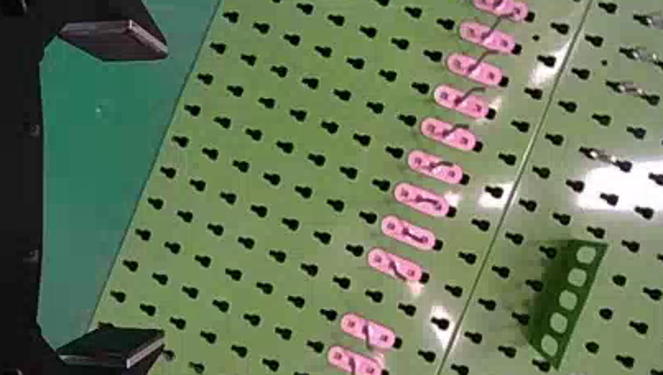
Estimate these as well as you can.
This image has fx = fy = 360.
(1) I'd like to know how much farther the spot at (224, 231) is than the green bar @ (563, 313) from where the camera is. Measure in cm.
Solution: 9.7 centimeters
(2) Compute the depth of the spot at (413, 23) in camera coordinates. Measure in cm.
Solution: 48.4 centimeters
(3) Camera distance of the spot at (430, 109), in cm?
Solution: 47.7 centimeters
